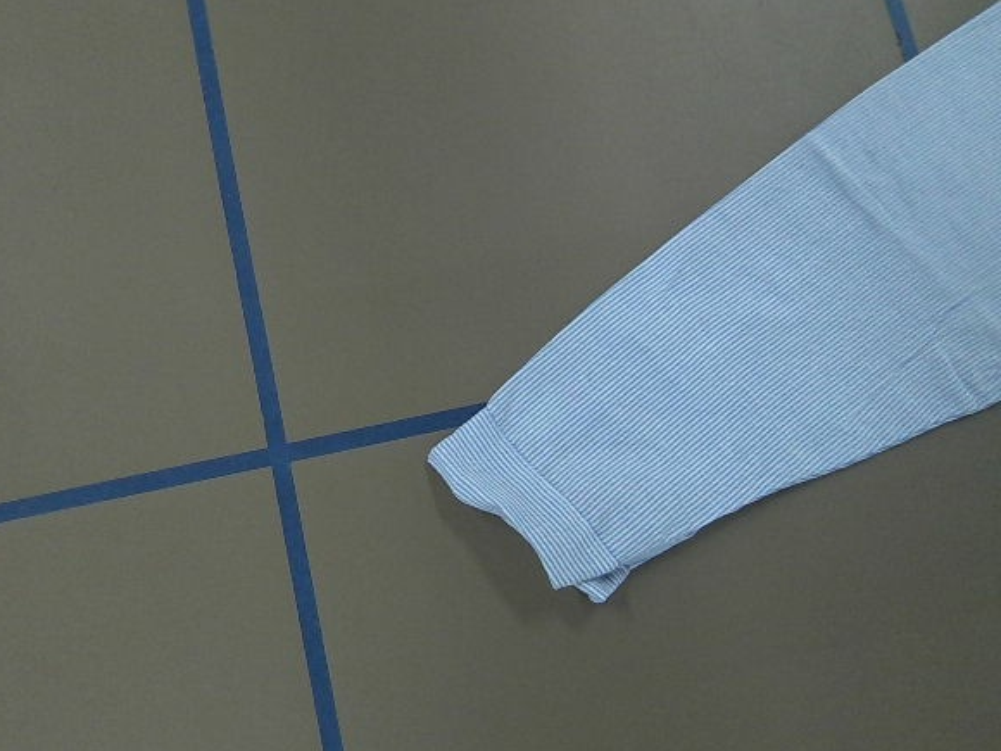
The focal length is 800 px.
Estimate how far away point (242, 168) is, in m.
0.441
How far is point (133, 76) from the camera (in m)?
0.447
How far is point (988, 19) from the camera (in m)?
0.469
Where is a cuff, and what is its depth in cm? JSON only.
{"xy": [477, 461], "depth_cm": 41.5}
